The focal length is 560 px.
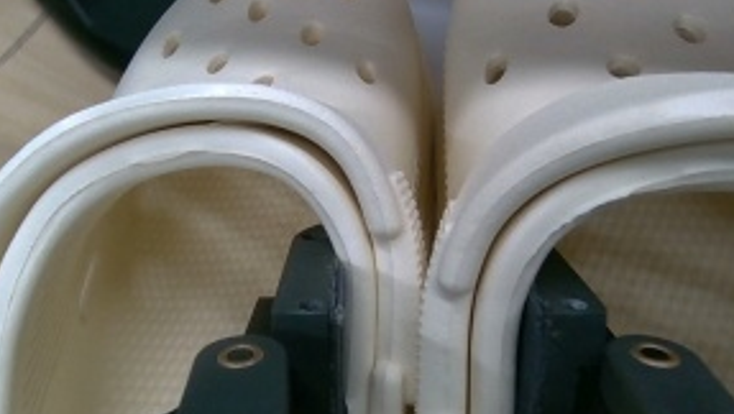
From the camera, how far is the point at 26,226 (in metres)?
0.099

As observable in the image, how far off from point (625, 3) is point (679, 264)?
6.8cm

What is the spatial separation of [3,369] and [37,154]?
0.136 ft

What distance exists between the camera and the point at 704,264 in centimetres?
13.7

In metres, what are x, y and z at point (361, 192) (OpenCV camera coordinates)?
(-0.001, -0.002, 0.095)

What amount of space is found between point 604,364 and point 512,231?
0.021 meters

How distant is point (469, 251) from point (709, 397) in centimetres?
3.4

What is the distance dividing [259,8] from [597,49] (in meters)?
0.093

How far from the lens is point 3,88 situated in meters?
0.327

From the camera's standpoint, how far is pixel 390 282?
0.307ft

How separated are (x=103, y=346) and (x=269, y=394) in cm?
10.5

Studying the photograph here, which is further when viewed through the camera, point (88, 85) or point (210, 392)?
point (88, 85)

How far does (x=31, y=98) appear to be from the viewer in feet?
1.036

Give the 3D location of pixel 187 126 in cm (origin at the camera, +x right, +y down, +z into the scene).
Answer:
(-3.0, -1.3, 9.4)

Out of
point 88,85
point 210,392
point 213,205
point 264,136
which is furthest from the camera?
point 88,85

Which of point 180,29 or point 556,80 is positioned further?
point 180,29

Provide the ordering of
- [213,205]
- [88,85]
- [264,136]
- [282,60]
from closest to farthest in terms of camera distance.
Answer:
1. [264,136]
2. [282,60]
3. [213,205]
4. [88,85]

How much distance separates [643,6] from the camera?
11.2 cm

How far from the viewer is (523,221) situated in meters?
0.079

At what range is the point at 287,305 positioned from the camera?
7.7 centimetres

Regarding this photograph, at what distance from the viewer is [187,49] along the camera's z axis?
0.146 m

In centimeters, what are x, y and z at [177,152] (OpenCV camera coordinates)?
(-3.2, -0.9, 9.4)

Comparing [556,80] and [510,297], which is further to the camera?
[556,80]
